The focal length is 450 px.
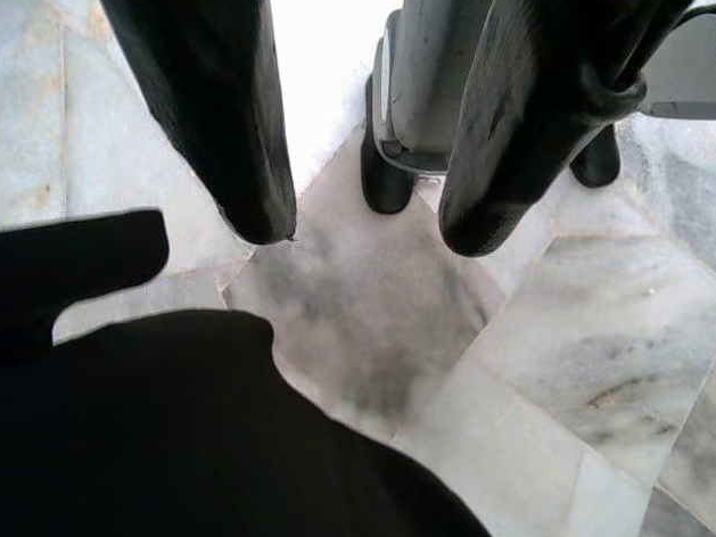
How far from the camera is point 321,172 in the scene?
0.61 meters

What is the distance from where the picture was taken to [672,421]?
657mm

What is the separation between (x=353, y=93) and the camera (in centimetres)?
60.6

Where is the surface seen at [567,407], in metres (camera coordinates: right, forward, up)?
(0.298, 0.644, -0.198)

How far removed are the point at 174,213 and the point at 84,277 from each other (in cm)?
49.5

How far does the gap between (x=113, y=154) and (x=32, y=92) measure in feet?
0.41

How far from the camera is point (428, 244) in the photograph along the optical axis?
24.52 inches

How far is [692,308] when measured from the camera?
65.1 centimetres

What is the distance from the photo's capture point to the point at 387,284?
621 millimetres

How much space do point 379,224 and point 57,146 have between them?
0.43 m

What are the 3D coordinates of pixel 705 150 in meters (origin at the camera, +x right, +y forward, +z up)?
(0.489, 0.642, 0.166)

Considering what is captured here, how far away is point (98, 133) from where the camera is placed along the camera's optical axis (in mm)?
598

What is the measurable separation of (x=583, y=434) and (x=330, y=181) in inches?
19.86

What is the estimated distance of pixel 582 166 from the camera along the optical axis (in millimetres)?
621

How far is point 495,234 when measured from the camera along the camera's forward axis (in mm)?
91

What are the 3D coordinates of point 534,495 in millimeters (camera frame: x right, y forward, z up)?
(252, 644, -324)

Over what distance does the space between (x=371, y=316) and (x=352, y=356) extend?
0.197ft

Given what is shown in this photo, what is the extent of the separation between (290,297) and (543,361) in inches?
14.30
